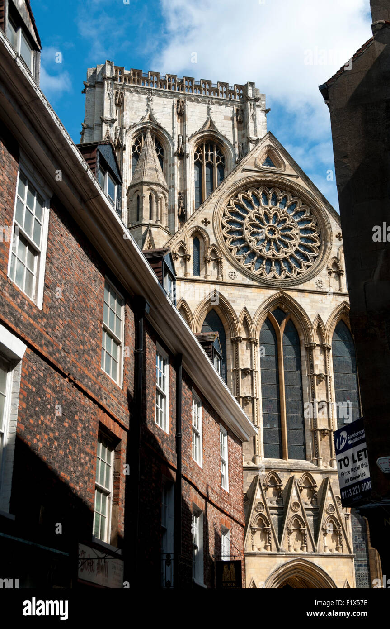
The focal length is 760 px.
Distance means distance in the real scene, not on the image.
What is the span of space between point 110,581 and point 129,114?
1619 inches

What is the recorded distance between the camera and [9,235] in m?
9.48

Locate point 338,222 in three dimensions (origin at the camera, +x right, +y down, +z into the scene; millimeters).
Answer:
(5805, -3727, 30875)

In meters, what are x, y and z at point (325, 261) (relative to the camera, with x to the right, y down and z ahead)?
(5.12, -2.09, 29.95)

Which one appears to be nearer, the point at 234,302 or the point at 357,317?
the point at 357,317

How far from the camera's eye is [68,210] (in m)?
11.7

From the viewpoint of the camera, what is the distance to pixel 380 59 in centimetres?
1479

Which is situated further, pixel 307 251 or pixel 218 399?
pixel 307 251

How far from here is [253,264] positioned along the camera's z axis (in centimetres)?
2952

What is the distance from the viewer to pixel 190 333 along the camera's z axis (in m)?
16.5

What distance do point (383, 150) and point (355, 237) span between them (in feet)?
5.82

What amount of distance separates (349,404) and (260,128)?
28.4 meters

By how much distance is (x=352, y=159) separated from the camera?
14.6 m

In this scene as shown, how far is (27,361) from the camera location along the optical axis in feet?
31.6

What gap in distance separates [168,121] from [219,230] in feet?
72.1

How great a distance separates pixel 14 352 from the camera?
923 centimetres

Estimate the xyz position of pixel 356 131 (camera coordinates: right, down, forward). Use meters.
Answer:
(3.12, -3.52, 14.69)

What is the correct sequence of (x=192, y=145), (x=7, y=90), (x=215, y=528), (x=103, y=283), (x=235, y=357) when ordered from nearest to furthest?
(x=7, y=90) → (x=103, y=283) → (x=215, y=528) → (x=235, y=357) → (x=192, y=145)

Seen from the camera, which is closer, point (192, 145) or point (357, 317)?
point (357, 317)

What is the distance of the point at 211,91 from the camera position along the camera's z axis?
52.6 meters

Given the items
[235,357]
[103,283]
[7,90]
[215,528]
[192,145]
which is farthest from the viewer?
[192,145]

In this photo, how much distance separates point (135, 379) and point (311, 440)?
14.4m
